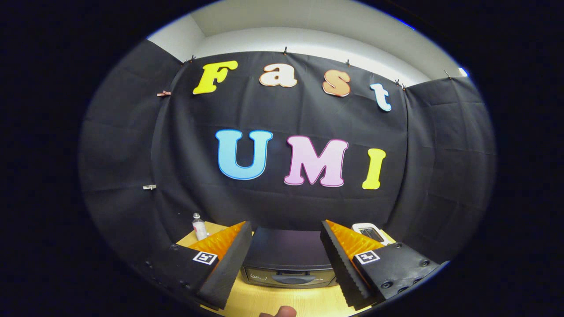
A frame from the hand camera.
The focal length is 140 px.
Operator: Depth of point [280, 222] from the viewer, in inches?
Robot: about 30.8in
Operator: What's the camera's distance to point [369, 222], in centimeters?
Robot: about 84.6cm
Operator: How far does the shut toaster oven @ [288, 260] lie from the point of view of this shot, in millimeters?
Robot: about 293mm
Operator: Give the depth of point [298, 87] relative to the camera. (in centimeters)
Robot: about 77.0cm
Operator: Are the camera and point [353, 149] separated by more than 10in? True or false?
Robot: true
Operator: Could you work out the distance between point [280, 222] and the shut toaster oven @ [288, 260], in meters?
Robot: about 0.503m
